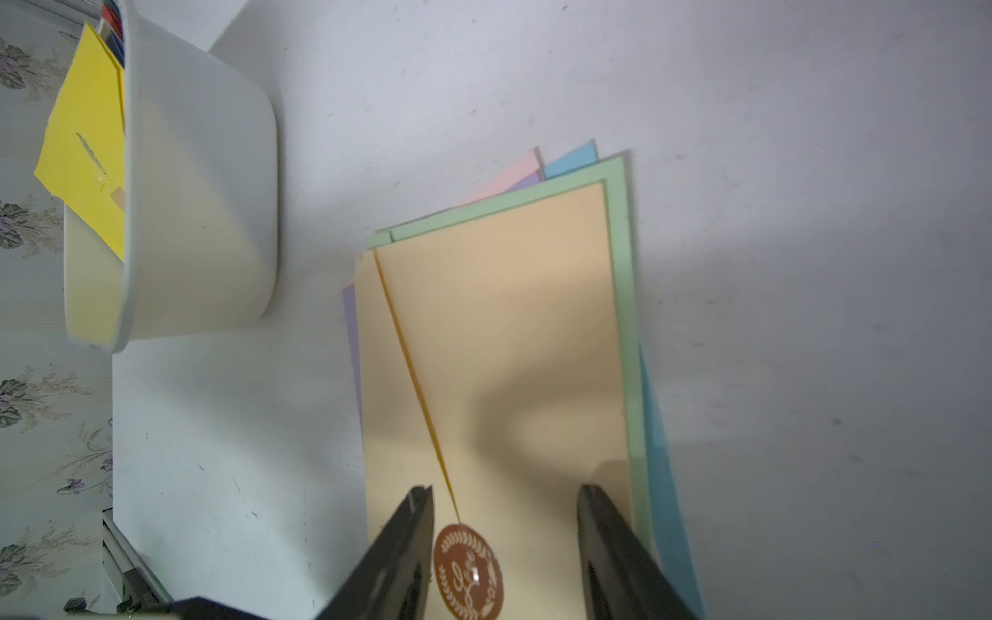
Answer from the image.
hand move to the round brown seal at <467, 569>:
left by 1.2 centimetres, down by 4.5 centimetres and forward by 0.9 centimetres
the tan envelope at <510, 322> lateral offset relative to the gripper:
right by 0.3 centimetres
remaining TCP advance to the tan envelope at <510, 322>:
3.6 centimetres
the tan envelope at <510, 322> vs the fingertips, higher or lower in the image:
higher
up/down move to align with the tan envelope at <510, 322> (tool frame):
up by 3.4 centimetres
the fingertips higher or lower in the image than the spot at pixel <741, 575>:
higher
